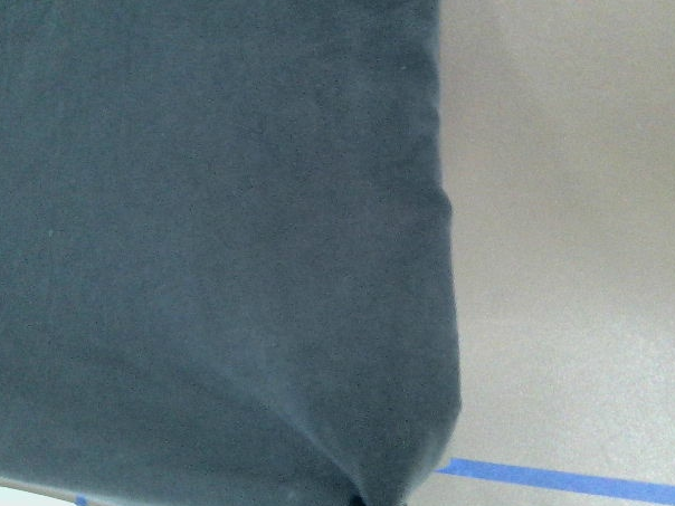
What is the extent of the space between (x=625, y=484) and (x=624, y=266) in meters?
0.101

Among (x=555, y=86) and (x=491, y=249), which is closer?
(x=555, y=86)

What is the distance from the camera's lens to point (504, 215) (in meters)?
0.216

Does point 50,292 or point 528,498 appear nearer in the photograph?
point 528,498

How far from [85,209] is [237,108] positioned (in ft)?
0.328

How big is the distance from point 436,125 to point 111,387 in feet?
0.665

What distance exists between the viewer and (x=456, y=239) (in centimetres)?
22.5

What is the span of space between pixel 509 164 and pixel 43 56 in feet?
0.780

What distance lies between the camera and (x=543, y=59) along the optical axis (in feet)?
0.640

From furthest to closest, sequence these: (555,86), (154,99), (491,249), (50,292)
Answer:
1. (50,292)
2. (154,99)
3. (491,249)
4. (555,86)

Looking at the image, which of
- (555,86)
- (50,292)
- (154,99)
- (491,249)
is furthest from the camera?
(50,292)

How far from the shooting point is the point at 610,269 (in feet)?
0.684

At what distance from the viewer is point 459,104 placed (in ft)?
0.688

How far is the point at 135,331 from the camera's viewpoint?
0.257 meters

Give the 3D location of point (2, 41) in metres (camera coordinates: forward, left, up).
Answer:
(0.270, 0.177, 0.112)

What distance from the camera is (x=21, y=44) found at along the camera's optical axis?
267 millimetres

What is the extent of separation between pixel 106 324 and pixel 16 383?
65mm

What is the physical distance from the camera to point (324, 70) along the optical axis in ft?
0.730

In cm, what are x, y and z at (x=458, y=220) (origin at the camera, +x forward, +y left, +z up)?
(22.3, -5.2, 1.4)

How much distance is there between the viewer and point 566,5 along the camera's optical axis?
0.187m

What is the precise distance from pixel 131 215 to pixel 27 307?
81 millimetres

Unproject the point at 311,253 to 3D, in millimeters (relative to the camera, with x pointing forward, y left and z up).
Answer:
(231, 12, 0)

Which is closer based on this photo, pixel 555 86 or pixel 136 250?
pixel 555 86
